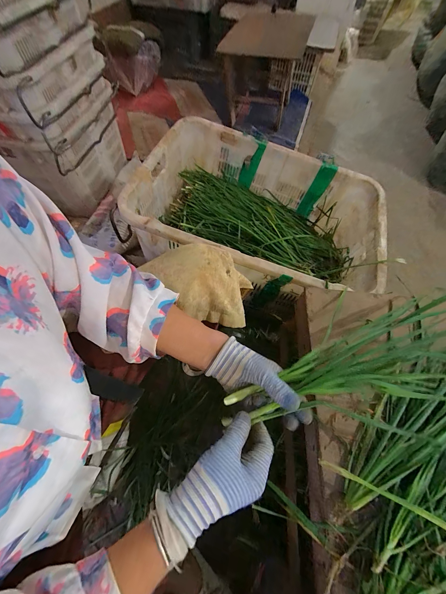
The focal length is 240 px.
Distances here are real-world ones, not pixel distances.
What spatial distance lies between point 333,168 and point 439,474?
800mm

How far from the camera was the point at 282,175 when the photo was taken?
84.8 centimetres

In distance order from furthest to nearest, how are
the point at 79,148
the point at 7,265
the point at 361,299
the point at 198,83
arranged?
1. the point at 198,83
2. the point at 79,148
3. the point at 361,299
4. the point at 7,265

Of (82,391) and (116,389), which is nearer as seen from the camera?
(82,391)

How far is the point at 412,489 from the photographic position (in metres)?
0.313

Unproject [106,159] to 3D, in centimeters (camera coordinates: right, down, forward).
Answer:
(-51.9, -60.9, 108.6)

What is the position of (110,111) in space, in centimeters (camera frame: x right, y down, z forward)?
(-47.3, -77.7, 103.1)

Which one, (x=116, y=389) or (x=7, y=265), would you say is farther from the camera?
(x=116, y=389)

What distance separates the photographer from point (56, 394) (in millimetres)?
227

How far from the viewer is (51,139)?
794 millimetres

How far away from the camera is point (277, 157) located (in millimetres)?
800

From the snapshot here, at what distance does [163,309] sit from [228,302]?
12.6 cm

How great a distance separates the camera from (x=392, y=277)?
1119 mm

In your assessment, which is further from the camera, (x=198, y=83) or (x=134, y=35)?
(x=198, y=83)

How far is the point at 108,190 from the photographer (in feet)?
3.591

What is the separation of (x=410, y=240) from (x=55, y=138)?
4.798 feet

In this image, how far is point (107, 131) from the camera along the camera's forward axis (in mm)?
1049

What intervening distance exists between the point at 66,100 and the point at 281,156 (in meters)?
0.745

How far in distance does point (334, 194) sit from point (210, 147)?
1.501 feet

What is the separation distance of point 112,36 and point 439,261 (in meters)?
2.398

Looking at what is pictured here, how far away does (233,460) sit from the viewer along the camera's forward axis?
0.264 m

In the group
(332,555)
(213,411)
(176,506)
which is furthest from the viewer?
(213,411)

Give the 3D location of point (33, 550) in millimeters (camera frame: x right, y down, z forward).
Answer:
(-200, 268, 247)
